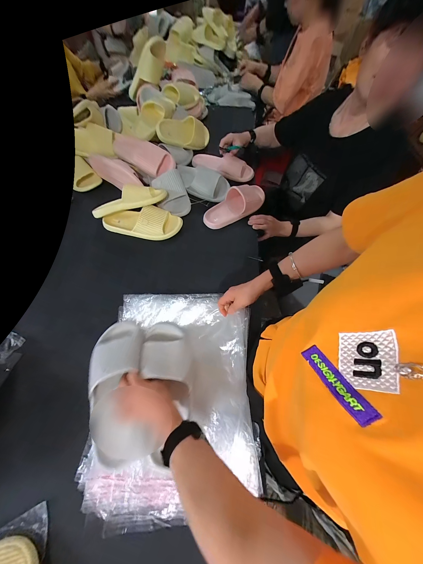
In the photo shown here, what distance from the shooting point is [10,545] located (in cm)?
33.4

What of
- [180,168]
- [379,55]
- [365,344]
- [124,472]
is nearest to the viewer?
[365,344]

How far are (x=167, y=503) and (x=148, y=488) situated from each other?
0.042 metres

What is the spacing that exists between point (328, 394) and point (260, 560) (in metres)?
0.167

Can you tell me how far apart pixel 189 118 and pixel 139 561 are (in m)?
1.285

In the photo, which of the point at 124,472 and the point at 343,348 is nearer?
the point at 343,348

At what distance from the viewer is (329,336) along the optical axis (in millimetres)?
166

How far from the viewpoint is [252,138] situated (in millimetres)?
834

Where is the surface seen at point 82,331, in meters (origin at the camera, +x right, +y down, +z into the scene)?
(-0.369, 0.142, 0.554)

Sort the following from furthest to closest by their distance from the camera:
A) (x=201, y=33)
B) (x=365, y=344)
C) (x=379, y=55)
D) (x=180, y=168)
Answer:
(x=201, y=33) > (x=180, y=168) > (x=379, y=55) > (x=365, y=344)

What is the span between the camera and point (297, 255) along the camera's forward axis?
398 millimetres

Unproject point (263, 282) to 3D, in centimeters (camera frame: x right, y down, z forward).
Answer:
(11.5, 0.1, 42.8)

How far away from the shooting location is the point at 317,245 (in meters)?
0.364

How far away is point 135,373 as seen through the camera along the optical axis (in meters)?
0.389

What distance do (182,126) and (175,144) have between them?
0.073 metres

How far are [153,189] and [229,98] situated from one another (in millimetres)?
1225

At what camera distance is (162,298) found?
1.681 ft

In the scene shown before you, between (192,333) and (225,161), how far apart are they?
69.6 cm

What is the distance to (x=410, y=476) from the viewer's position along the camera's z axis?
0.327ft

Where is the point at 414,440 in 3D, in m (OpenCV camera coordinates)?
(0.109, 0.086, 0.104)

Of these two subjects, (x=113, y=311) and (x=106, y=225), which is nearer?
(x=113, y=311)

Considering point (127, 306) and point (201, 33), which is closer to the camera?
point (127, 306)

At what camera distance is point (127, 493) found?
0.360m
